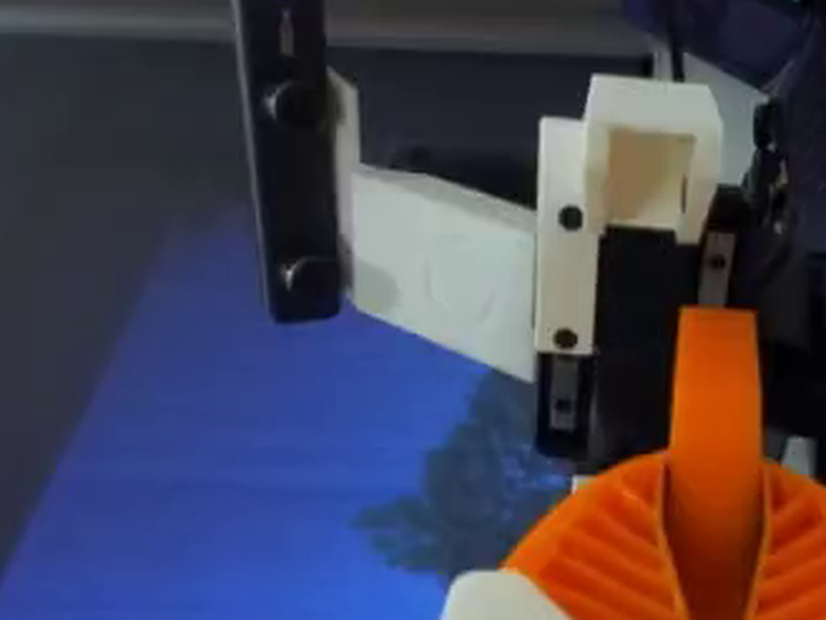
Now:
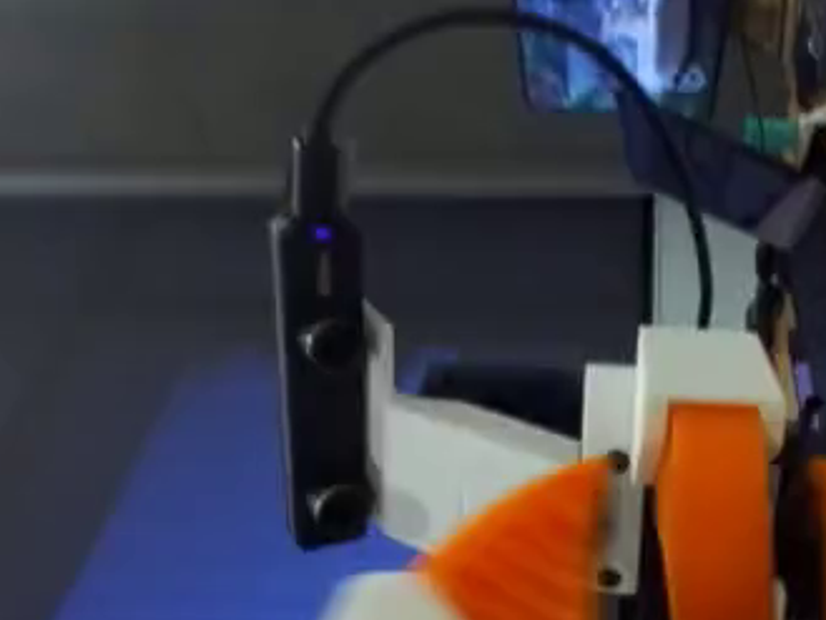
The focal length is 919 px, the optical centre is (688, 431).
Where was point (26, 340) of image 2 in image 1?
[9, 186]
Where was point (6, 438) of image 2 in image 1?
out of view
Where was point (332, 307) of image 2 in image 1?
[296, 72]
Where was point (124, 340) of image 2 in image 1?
[109, 189]
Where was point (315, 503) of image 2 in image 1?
[286, 272]
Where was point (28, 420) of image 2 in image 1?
[16, 269]
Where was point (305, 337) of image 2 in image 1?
[268, 99]
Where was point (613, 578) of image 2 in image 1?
[570, 339]
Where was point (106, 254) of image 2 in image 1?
[87, 99]
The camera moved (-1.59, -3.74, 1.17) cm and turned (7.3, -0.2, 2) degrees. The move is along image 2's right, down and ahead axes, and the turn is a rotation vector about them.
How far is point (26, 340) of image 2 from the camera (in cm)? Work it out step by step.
In image 1: (9, 186)
Lens distortion: small
Corrected for the turn = (9, 186) rotated by (-7.3, 0.2, -2) degrees = (24, 331)
Disparity in y = 331 − 340 = -9 px, too small to triangulate
Estimated depth ≈ 341.1 cm
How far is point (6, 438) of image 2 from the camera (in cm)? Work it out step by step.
In image 1: out of view, so can't triangulate
Estimated depth ≈ 320.6 cm
